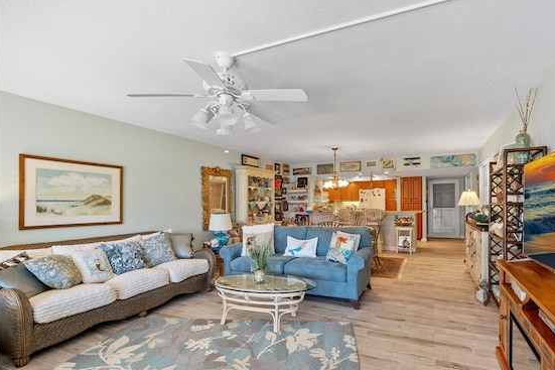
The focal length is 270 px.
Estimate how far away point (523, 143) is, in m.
2.65
